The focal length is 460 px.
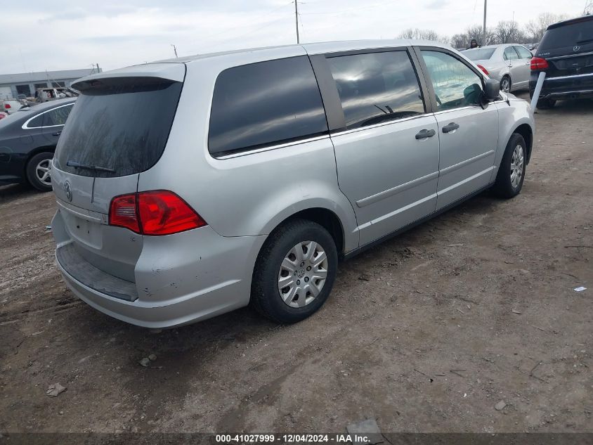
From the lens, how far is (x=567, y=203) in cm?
506

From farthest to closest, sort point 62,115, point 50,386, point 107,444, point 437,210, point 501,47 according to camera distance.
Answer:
point 501,47 → point 62,115 → point 437,210 → point 50,386 → point 107,444

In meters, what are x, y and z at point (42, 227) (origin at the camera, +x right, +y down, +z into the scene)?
(-3.30, 0.06, 6.03)

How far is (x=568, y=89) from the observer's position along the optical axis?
9379 mm

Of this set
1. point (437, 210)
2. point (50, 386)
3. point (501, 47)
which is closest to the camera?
point (50, 386)

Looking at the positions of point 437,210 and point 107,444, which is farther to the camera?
point 437,210

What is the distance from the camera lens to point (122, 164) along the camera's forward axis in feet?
8.68

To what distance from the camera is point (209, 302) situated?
2.75 meters

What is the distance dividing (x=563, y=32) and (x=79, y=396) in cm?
1054

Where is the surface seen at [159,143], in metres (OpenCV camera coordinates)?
(-0.76, -0.44, 2.57)

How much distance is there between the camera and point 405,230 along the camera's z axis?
13.3 feet

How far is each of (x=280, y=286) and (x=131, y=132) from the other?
52.1 inches

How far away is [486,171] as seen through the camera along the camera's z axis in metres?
4.79

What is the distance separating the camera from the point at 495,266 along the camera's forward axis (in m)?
3.82

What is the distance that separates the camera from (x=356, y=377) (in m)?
2.66

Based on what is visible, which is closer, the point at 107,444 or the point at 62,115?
the point at 107,444

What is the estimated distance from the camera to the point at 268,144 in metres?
2.93

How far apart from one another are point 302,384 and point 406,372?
60 cm

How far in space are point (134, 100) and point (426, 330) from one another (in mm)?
2333

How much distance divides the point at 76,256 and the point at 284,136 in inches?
66.5

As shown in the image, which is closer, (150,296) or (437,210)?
(150,296)

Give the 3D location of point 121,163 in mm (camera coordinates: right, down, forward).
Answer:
(-1001, -337, 2654)

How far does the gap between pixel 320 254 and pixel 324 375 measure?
867 millimetres
